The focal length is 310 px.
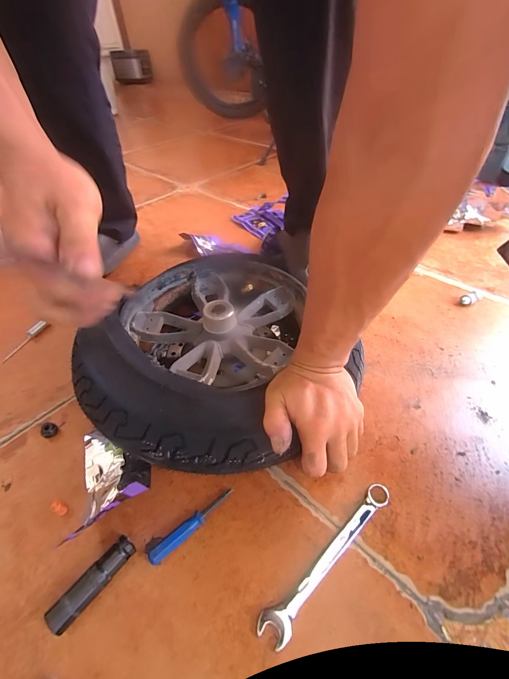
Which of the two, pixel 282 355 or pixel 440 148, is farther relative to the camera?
pixel 282 355

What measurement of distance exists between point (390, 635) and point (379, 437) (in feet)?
0.584

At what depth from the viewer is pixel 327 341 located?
0.278 metres

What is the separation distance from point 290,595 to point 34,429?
0.355m

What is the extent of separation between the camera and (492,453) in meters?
0.355

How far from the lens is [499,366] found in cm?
59.5

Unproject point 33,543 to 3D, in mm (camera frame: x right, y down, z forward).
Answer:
(-221, 203, 308)

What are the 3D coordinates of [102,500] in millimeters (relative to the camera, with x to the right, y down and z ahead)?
(-151, 160, 307)

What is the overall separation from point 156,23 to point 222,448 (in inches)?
103.43

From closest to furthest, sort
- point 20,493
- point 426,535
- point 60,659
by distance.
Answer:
point 60,659
point 426,535
point 20,493

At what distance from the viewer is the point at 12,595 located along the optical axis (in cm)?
27.9

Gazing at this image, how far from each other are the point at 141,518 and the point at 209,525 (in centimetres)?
7.1

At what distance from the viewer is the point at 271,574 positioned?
0.283 metres

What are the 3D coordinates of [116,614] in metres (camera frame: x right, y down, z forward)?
(-0.119, 0.238, 0.267)

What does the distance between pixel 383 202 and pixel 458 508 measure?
1.049 feet

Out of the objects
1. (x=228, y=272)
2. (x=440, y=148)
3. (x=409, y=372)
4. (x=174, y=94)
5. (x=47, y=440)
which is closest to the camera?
(x=440, y=148)

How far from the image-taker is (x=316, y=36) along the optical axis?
25.8 cm

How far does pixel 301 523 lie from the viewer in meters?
0.314

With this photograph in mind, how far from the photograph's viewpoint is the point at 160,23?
1.872m

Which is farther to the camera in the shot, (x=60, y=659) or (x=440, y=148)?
(x=60, y=659)

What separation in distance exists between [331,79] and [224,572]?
0.472 m

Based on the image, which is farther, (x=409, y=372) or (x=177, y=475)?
(x=409, y=372)

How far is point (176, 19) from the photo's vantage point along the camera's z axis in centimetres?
184.4
